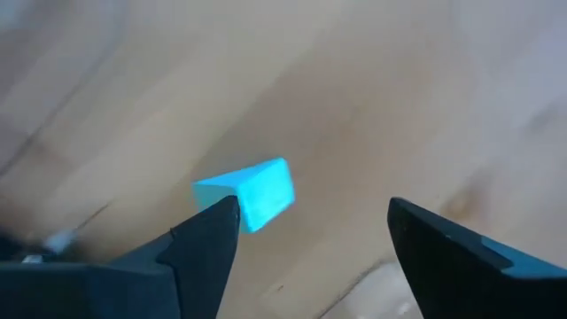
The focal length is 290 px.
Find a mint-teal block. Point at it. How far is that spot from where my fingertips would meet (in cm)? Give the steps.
Where the fingertips would meet: at (312, 213), depth ≈ 11.0 cm
Mint-teal block: at (260, 184), depth ≈ 15.4 cm
Forward = object depth - fingertip depth = 15.4 - 11.0 = 4.4 cm
Right of the fingertips ≈ -2.4 cm
Down from the fingertips ≈ -0.7 cm
Distance = sqrt(forward^2 + right^2 + down^2) = sqrt(4.4^2 + (-2.4)^2 + (-0.7)^2) = 5.1 cm
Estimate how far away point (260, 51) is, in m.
0.16
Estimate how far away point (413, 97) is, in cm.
17.7
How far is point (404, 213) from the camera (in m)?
0.09
